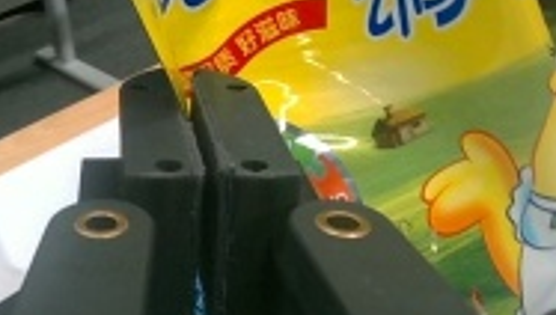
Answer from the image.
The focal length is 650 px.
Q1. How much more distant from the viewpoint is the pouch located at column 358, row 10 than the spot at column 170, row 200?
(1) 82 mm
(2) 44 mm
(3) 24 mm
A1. 2

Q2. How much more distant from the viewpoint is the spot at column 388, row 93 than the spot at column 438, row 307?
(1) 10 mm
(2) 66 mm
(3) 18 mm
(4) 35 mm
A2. 2

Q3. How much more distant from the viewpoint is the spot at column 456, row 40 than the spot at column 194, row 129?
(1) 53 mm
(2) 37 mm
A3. 2

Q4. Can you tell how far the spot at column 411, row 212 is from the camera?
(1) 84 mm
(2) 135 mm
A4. 2

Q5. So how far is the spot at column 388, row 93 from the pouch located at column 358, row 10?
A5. 18 mm.

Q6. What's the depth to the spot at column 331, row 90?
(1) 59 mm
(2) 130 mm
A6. 2

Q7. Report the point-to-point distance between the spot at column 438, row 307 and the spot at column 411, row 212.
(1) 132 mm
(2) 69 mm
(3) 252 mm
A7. 2

